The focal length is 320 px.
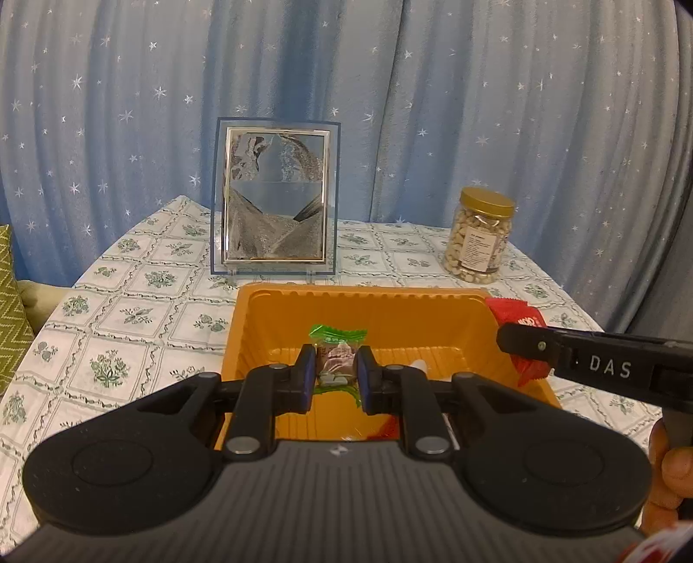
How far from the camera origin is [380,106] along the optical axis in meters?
0.59

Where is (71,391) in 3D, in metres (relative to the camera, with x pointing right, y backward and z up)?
(-0.267, -0.224, -0.118)

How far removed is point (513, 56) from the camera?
53.5 centimetres

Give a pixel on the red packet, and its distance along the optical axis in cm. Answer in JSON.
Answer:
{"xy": [515, 318], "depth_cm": 18.3}

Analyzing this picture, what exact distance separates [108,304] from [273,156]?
300 millimetres

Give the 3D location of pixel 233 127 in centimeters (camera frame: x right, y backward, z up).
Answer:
(-14.5, -39.7, 20.1)

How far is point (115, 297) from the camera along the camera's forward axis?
1.175 feet

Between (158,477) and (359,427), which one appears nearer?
(158,477)

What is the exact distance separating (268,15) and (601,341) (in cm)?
71.5

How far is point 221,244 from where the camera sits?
0.42m

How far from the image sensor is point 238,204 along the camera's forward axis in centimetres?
41.5

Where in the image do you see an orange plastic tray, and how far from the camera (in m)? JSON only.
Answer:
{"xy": [368, 309], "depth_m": 0.327}

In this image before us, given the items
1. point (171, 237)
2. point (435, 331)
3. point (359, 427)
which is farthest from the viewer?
point (171, 237)

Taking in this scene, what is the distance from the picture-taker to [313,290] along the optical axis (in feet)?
1.04

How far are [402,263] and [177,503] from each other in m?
0.52

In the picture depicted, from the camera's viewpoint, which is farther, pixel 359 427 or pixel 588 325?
pixel 588 325

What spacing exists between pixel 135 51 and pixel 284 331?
0.68 metres

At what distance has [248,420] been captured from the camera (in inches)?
2.70

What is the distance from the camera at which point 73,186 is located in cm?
57.7
